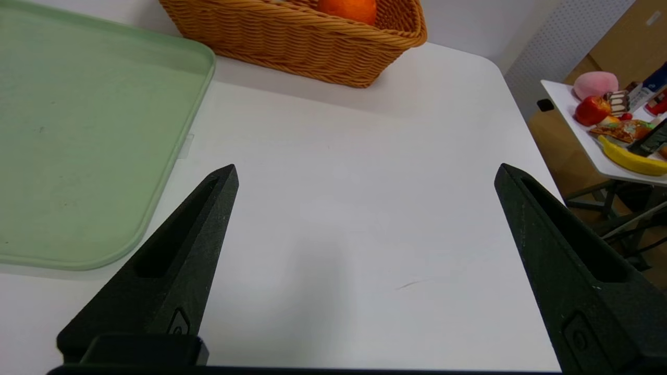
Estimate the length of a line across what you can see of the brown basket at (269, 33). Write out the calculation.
Real size ≈ 23.8 cm
Edges: (205, 43), (421, 43)
Size in pixels = 421 - 205 = 216 px
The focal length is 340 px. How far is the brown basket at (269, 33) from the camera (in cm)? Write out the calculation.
Depth = focal length * real size / size in pixels = 340 * 23.8 / 216 = 37.5 cm
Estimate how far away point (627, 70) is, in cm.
245.4
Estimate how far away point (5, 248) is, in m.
0.213
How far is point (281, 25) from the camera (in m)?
0.335
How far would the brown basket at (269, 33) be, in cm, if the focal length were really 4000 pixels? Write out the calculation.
Depth = focal length * real size / size in pixels = 4000 * 23.8 / 216 = 440.7 cm
